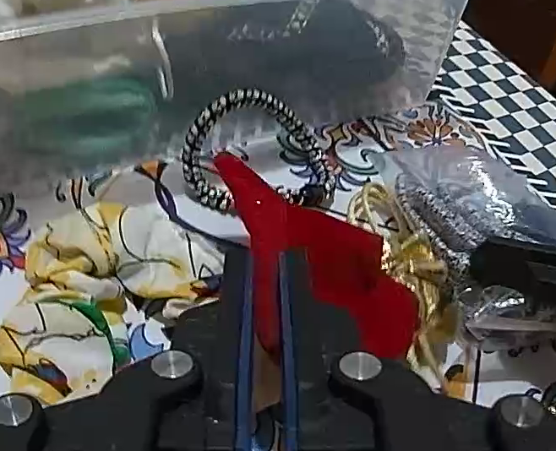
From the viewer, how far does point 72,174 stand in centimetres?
19.1

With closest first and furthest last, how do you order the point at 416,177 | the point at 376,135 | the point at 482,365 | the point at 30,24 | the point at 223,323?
the point at 223,323
the point at 30,24
the point at 482,365
the point at 416,177
the point at 376,135

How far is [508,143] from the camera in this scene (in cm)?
26.1

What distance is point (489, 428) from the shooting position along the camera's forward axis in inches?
2.82

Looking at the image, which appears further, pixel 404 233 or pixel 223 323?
pixel 404 233

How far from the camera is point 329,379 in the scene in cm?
8.2

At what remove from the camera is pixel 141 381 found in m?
0.077

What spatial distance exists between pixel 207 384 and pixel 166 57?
0.122m

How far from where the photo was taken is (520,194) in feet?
0.580

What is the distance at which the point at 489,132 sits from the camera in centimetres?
26.6

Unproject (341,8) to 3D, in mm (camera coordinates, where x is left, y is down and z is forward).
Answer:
(-25, -82, 185)

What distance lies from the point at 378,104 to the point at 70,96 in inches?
5.77

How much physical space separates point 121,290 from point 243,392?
89 mm

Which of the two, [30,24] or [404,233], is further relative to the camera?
[404,233]

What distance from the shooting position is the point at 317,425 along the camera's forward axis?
0.074 meters

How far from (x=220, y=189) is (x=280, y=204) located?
5.2 cm

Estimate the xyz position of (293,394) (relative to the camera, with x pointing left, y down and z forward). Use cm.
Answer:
(-0.3, 2.7, 8.0)

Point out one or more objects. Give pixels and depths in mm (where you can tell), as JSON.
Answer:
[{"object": "gold cord", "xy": [402, 253]}, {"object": "clear plastic bin", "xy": [133, 34]}, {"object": "yellow-and-white floral cloth", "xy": [91, 270], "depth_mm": 155}, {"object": "plastic-bagged silver scrubber", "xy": [453, 195], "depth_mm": 180}]
